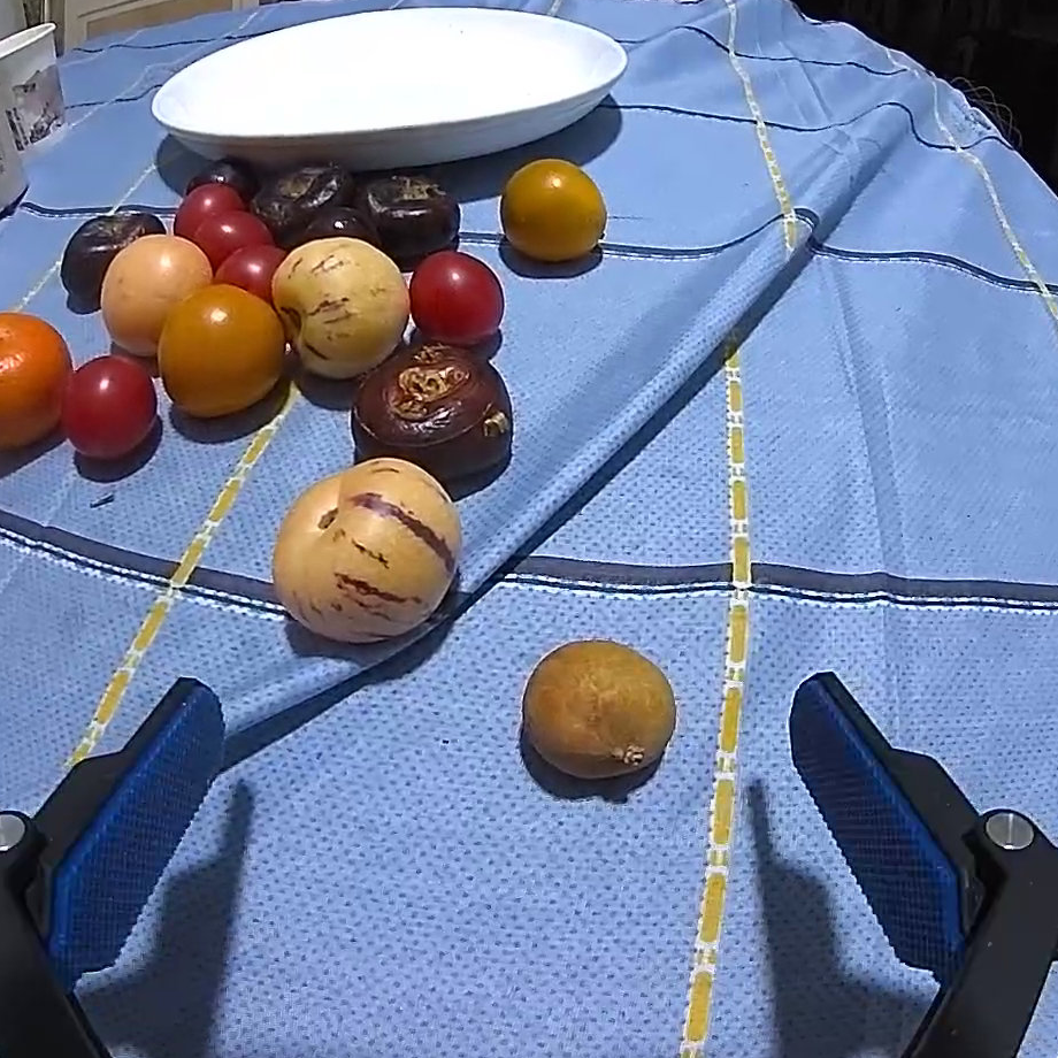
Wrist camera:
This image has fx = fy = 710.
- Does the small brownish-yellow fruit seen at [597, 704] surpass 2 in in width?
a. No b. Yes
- a
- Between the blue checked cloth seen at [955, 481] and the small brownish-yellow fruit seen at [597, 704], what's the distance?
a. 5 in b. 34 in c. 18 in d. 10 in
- a
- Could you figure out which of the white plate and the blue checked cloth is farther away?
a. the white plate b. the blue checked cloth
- a
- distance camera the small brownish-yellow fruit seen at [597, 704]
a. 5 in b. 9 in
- a
